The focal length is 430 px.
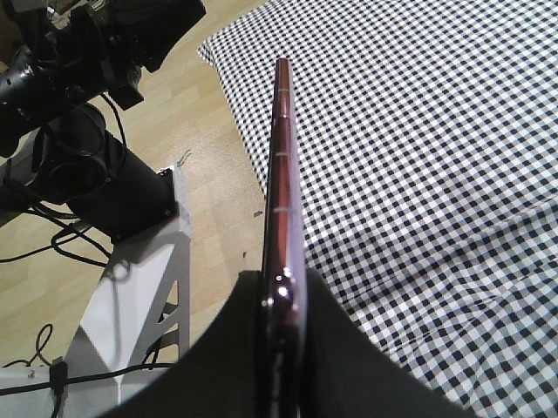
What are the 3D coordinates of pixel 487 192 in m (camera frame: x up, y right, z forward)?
(0.010, 0.311, 0.657)

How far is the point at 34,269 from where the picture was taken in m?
1.876

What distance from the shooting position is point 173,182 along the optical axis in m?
0.567

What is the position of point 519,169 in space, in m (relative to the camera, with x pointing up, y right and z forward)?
(0.046, 0.359, 0.659)

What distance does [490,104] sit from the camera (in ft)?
2.419

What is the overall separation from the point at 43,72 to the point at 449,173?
582mm

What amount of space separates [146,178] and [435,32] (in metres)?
0.668

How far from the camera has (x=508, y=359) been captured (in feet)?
1.623

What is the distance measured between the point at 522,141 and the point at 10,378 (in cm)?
74.6

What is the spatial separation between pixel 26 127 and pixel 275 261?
0.377 metres

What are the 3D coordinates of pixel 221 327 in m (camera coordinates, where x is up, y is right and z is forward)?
(-0.026, -0.012, 0.086)

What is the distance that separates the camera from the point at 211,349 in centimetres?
7.9

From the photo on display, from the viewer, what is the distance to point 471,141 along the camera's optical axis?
715 mm

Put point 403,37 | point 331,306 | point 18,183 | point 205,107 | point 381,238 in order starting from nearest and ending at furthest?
point 331,306, point 18,183, point 381,238, point 403,37, point 205,107

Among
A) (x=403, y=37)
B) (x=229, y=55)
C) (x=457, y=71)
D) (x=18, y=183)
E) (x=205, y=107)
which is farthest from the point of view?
(x=205, y=107)

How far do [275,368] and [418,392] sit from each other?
3.4 centimetres

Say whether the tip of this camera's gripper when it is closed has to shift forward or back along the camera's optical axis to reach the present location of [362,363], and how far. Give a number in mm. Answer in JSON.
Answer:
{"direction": "back", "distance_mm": 46}

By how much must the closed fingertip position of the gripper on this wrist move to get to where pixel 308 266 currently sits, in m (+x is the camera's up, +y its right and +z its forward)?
(-0.081, 0.044, 0.589)

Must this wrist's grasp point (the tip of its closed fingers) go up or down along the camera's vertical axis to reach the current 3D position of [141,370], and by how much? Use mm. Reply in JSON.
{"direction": "down", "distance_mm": 156}

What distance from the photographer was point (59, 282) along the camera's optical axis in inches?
69.38

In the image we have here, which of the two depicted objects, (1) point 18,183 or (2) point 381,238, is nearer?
(1) point 18,183

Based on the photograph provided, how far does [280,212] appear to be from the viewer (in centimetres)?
11.7

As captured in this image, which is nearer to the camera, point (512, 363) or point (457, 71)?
point (512, 363)

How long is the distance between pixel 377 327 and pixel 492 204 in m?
0.249

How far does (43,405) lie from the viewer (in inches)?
17.43

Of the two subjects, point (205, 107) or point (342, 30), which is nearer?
point (342, 30)

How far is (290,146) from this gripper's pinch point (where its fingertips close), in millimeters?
50
